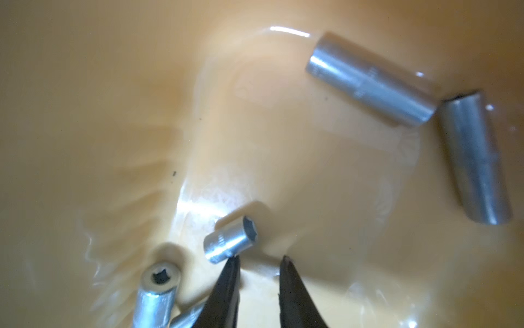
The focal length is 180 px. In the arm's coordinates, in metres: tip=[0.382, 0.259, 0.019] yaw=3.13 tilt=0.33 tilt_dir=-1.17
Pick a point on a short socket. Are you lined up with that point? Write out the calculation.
Short socket: at (231, 241)
Spot straight below the gripper: (259, 264)
Offset right in the image: about -0.012 m
Offset up in the image: about 0.016 m
Image right, in the arm's axes = (cos(yaw), sin(yaw)) = (cos(3.13), sin(3.13)) = (-1.000, 0.012)
Image up, in the arm's axes = (-sin(yaw), cos(yaw)) = (-0.012, -1.000)
Move = offset right * image right + offset up * image up = -0.012 * (-1.000, 0.012) + 0.016 * (-0.012, -1.000) = (0.012, -0.016) m
Target = tip + move = (0.382, 0.259) + (0.012, -0.016) = (0.394, 0.243) m
Length of the move = sqrt(0.012^2 + (-0.016)^2) = 0.02000 m
Lined up (within 0.02 m)? 0.02000 >= 0.02, so no
